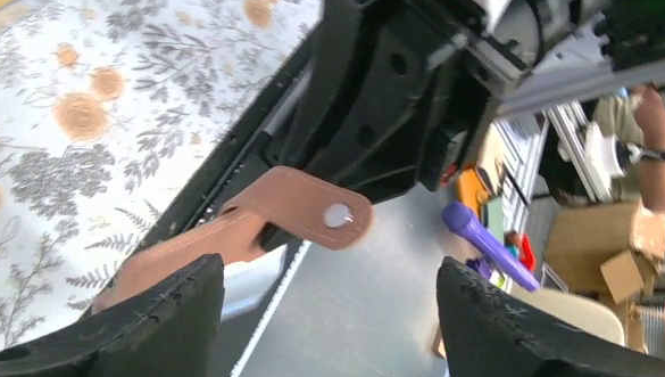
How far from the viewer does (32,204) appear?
15.12 inches

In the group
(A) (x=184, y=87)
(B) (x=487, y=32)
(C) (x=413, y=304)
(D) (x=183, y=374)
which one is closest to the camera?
(D) (x=183, y=374)

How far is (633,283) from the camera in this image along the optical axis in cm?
292.8

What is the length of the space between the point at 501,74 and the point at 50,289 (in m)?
0.376

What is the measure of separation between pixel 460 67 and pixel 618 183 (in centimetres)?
162.0

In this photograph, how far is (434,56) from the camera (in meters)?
0.147

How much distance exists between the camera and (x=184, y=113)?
49.7 centimetres

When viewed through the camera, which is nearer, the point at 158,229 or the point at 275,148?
the point at 158,229

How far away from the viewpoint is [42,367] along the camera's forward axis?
0.060m

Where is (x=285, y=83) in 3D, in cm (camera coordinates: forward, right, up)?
(60.8, -5.7, 12.9)

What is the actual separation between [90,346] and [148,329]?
0.55 inches

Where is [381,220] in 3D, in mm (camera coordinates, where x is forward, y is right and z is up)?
(692, 69, -45)

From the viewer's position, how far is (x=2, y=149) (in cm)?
37.6

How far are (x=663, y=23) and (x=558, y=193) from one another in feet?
4.998

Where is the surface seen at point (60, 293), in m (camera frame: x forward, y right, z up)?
(0.386, -0.217, -0.084)

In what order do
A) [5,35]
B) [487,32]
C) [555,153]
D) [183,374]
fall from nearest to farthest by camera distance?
1. [183,374]
2. [487,32]
3. [5,35]
4. [555,153]

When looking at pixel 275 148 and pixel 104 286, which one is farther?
pixel 275 148

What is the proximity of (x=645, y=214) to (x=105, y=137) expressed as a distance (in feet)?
11.075

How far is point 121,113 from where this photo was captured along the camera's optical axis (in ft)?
1.474

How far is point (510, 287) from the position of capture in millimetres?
888

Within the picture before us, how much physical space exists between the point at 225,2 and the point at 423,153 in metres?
0.438

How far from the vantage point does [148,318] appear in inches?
3.59

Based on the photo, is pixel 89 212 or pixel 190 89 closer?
pixel 89 212
